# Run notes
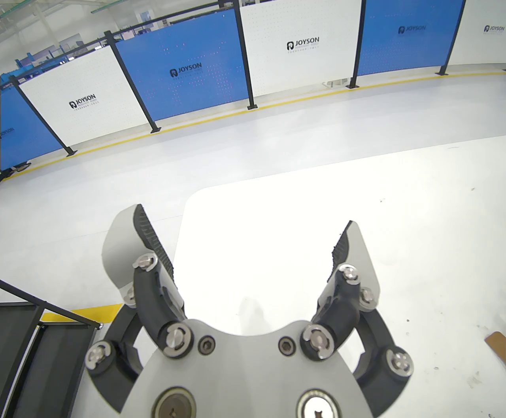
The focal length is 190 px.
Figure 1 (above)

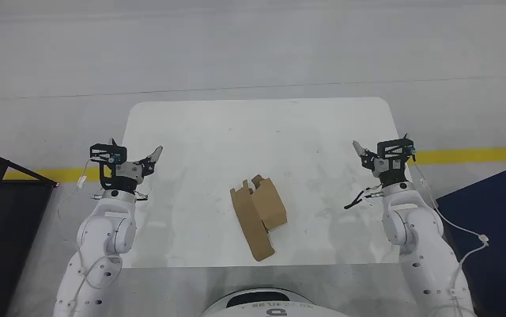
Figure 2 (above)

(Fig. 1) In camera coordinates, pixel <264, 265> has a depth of 1.0 ft.
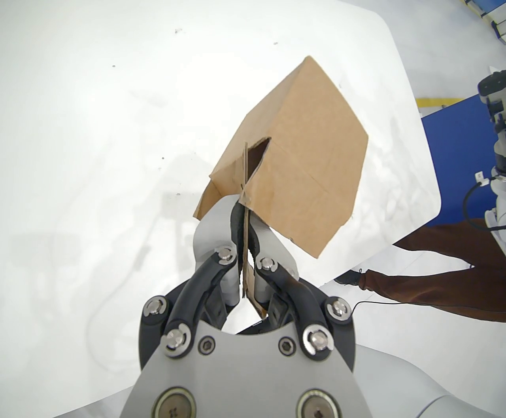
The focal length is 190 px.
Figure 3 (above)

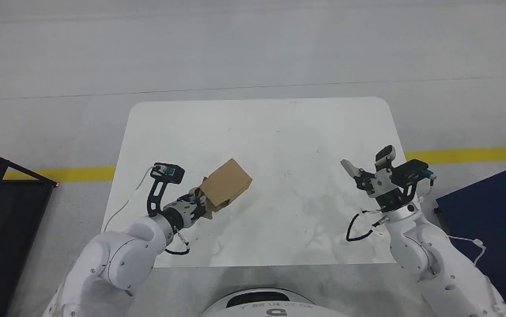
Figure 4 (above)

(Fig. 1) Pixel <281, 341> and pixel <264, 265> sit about 0.8 ft from each other.
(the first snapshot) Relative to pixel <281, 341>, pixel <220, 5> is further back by 5.7 ft.
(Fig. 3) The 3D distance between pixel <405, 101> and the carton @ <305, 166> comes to 2.0 ft.
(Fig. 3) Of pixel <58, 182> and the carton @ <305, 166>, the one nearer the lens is the carton @ <305, 166>.
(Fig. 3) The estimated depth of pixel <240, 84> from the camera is 1.0 ft.
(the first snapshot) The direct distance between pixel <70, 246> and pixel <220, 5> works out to 8.7 ft.
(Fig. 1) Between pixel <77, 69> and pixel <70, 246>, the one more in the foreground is pixel <70, 246>.
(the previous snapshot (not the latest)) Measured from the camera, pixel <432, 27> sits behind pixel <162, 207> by 6.1 ft.
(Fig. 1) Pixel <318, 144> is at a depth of 5.5 ft.
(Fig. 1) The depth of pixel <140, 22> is 6.5 ft.
